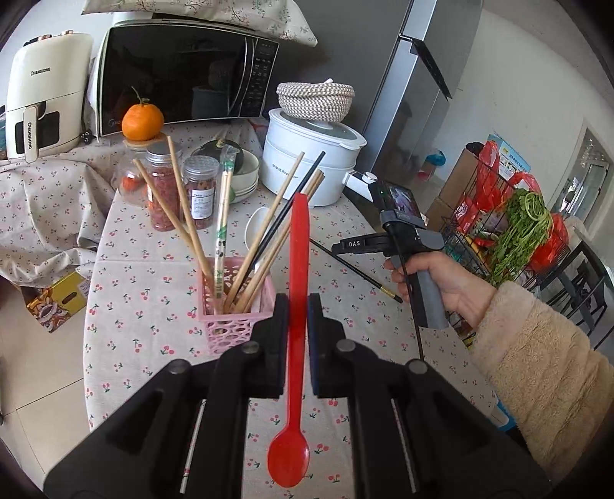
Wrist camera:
**Question:** Determine the additional camera distance of the cherry-print tablecloth seen at x=127, y=268 over the surface at x=209, y=332.
1: 4.3 centimetres
2: 8.2 centimetres
**Answer:** 2: 8.2 centimetres

**Question:** Distance of the red spoon seen at x=296, y=330 relative to the cherry-print tablecloth seen at x=127, y=268?
1: 45.0 centimetres
2: 31.1 centimetres
**Answer:** 2: 31.1 centimetres

**Question:** Tell me if the red spoon seen at x=296, y=330 is farther away than the surface at x=325, y=41.
1: No
2: Yes
**Answer:** 1: No

**Question:** Tell me which of the surface at x=143, y=247 and the surface at x=377, y=88 sits nearer to the lens.
1: the surface at x=143, y=247
2: the surface at x=377, y=88
**Answer:** 1: the surface at x=143, y=247

**Question:** Give the depth of the surface at x=306, y=412 relative to the camera.
1: 46.5 centimetres
2: 97.6 centimetres
3: 22.1 centimetres
**Answer:** 3: 22.1 centimetres

**Question:** Please identify which of the surface at x=241, y=54 and the surface at x=404, y=331 is nearest the camera.
1: the surface at x=404, y=331
2: the surface at x=241, y=54
**Answer:** 1: the surface at x=404, y=331

**Question:** Distance from the surface at x=209, y=332 to the surface at x=143, y=247?
1: 13.1 centimetres
2: 60.6 centimetres
3: 21.9 centimetres
4: 36.4 centimetres
**Answer:** 3: 21.9 centimetres

